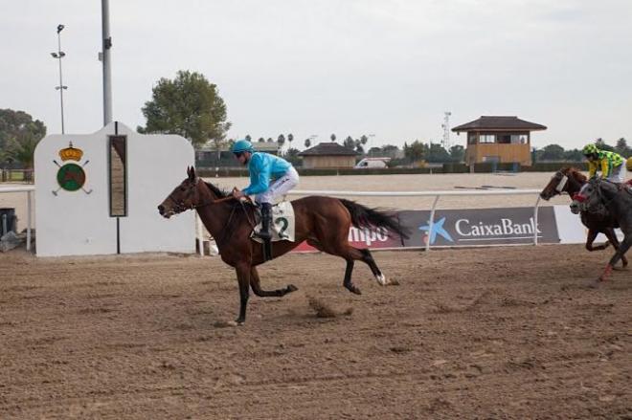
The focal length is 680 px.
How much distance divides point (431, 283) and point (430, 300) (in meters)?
1.21

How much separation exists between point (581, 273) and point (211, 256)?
5924 mm

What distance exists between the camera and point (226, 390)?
4.88 m

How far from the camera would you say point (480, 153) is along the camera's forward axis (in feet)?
200

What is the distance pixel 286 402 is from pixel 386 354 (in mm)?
1381

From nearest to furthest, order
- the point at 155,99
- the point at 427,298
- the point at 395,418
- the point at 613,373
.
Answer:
the point at 395,418, the point at 613,373, the point at 427,298, the point at 155,99

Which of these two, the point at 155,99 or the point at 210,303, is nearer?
the point at 210,303

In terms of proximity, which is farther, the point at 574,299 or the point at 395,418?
the point at 574,299

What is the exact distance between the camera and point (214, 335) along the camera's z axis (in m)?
6.49

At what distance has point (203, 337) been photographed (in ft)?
21.0

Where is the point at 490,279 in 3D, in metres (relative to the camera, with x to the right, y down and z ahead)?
(2.44, 0.97, 9.50)

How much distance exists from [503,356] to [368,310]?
214 centimetres

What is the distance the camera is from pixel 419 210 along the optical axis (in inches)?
497

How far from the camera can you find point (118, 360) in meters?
5.68

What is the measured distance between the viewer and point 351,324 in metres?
6.89

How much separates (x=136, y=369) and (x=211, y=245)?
6.56 metres

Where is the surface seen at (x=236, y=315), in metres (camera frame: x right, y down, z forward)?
(-0.87, 1.15, 7.45)

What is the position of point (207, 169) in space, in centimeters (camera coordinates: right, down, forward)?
(-832, -308, 5219)

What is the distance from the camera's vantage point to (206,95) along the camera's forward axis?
63.4 meters

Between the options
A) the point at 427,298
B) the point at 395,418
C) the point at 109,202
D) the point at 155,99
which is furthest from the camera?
the point at 155,99

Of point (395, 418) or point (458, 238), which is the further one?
point (458, 238)

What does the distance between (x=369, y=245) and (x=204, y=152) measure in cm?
6634

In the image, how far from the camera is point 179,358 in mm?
5703
